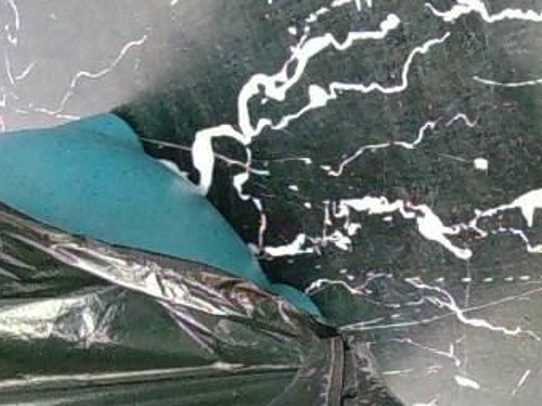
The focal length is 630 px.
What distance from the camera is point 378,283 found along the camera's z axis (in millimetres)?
227

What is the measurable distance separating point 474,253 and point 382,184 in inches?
1.48

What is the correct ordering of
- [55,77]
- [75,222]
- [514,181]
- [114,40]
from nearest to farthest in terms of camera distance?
[514,181] → [75,222] → [114,40] → [55,77]

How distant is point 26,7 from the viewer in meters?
0.304

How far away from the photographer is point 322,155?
0.720ft

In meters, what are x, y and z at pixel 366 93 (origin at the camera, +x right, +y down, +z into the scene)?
(0.030, -0.034, 0.196)

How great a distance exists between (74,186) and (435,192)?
0.123m

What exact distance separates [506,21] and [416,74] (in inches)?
1.22

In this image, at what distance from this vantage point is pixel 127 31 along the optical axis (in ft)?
0.861

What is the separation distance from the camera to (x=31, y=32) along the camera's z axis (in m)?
0.311

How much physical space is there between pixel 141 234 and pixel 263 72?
70 mm

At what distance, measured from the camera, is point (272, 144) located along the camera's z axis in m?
0.234

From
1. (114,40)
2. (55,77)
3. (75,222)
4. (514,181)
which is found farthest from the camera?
(55,77)

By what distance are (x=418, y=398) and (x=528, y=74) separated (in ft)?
0.328

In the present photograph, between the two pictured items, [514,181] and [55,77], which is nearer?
[514,181]

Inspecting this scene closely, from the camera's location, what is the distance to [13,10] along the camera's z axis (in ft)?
1.021

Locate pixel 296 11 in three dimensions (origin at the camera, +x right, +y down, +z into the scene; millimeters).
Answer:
(9, -59, 202)

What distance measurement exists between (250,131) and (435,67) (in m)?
0.083

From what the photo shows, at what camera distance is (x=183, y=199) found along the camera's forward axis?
248 millimetres

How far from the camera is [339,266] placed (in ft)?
0.778

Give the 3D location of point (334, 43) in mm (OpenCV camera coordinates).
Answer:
(20, -49, 197)

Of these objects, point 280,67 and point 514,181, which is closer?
point 514,181

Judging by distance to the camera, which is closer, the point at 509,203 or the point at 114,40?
the point at 509,203
